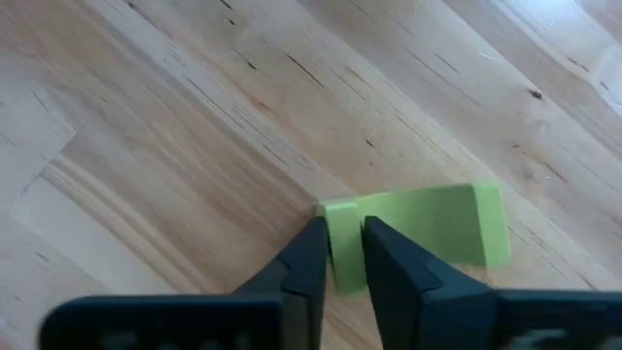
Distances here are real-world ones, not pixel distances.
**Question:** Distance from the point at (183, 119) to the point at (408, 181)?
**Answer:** 9.5 cm

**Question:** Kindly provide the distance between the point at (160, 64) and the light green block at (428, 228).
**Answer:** 12.3 cm

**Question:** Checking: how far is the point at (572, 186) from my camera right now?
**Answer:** 14.1 cm

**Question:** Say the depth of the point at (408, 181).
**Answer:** 13.3 cm

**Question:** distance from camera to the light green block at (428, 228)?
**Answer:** 12.2 cm

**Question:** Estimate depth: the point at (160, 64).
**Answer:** 12.4 cm

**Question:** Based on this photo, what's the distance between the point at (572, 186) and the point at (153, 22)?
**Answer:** 19.4 cm

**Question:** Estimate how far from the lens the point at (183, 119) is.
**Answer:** 12.4 cm

